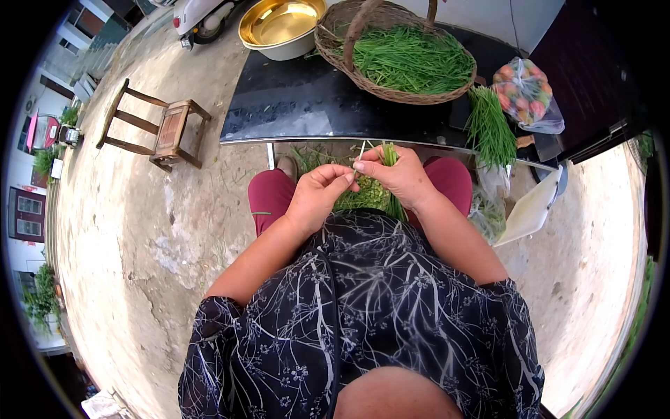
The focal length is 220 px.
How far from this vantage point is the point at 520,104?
40.3 cm

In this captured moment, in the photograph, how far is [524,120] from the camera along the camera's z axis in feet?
1.344

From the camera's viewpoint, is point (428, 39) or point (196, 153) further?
point (196, 153)

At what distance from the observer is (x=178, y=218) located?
3.727 ft

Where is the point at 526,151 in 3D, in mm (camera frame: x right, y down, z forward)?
(627, -182, 467)

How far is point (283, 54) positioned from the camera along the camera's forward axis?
1.953 feet

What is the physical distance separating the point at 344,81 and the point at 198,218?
1.115 m

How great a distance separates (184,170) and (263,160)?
608 mm

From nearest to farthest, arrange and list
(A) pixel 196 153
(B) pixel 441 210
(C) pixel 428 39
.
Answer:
1. (B) pixel 441 210
2. (C) pixel 428 39
3. (A) pixel 196 153

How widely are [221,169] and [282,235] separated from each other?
105.5cm

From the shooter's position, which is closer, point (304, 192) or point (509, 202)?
point (304, 192)

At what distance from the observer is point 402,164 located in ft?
0.924

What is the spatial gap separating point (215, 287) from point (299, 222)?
0.179 meters

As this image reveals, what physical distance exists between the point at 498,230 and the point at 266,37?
4.227ft

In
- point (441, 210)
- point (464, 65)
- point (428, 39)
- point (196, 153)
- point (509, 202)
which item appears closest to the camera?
point (441, 210)

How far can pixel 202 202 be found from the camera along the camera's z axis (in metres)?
1.136

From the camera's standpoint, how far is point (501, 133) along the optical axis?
447 millimetres

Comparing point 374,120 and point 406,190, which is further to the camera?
point 374,120

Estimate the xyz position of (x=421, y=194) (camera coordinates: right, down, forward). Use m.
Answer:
(0.119, -0.017, 0.277)

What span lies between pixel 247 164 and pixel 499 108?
1.158 m

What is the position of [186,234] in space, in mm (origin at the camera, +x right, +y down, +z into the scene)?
(-940, 175, 1130)

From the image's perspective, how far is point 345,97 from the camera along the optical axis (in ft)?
1.851

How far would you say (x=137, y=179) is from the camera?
1.152 meters
